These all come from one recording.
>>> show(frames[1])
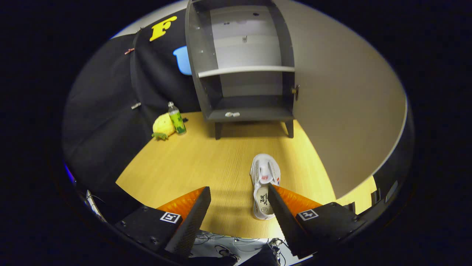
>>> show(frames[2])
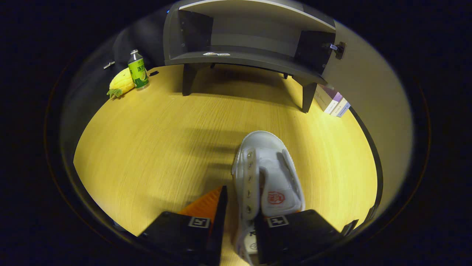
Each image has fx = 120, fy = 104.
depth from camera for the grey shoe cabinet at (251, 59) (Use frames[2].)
The camera is 0.179 m from the grey shoe cabinet at (251, 59).
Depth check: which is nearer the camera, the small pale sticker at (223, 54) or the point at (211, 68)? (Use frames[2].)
the small pale sticker at (223, 54)
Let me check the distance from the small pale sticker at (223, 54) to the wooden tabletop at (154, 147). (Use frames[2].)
Roughly 0.248 m.
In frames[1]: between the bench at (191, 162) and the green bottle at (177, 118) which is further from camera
Farther: the green bottle
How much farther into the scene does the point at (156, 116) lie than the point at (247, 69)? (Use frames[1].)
0.585 m, approximately.
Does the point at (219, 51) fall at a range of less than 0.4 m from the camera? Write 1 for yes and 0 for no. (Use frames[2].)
1
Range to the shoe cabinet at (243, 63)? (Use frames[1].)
0.525 m or so.
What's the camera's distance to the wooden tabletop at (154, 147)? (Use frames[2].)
Maybe 0.189 m.
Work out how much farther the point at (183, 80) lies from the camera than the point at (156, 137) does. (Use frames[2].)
0.053 m.
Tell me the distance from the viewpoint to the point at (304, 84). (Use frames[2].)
Somewhere near 0.237 m.
